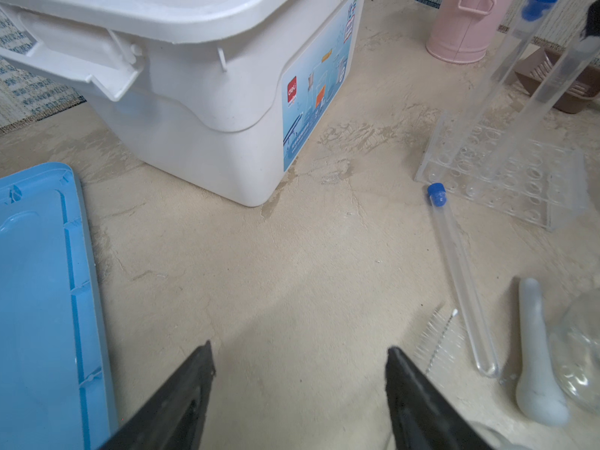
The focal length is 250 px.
**Question:** From the camera, how far is the surface at <268, 98>?
**Answer:** Approximately 175 mm.

**Question:** Tell me the distance between the camera and the surface at <155, 273>.
**Answer:** 233 mm.

**Question:** Along the viewing direction, how far away is the surface at <327, 116>?
**Answer:** I'd estimate 338 mm.

**Question:** Which lies at a shorter distance from the camera: the surface at <20, 311> or the surface at <224, 81>?
**Answer:** The surface at <224, 81>.

**Question:** Estimate the distance that separates the surface at <224, 81> and the surface at <268, 98>.
**Answer:** Estimated: 43 mm.

**Question:** How far into the scene is the surface at <147, 342>, counting from the camera?
**Answer:** 204 mm, roughly.

**Question:** So how far away from us is the surface at <486, 344> in this picture?
**Answer:** The depth is 197 mm.

**Question:** Tell me how far it is between the surface at <327, 116> and the surface at <147, 342>.
**Answer:** Roughly 307 mm.

